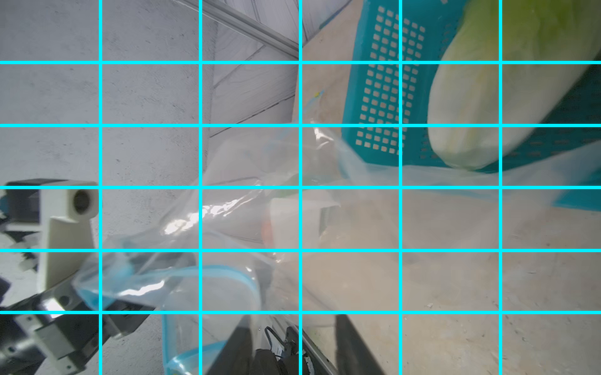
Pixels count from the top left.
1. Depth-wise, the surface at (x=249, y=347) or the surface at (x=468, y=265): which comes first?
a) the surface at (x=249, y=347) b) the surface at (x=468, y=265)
a)
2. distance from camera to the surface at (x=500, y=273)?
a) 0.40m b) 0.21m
b)
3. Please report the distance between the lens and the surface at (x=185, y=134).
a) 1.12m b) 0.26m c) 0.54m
c)
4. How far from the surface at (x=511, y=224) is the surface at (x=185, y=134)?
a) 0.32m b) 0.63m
b)
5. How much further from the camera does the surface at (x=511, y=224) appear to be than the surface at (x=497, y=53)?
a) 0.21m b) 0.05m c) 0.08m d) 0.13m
b)
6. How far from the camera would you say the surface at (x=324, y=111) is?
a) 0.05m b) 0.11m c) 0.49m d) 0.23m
c)
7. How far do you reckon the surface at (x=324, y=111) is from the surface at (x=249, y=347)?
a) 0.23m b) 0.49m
b)
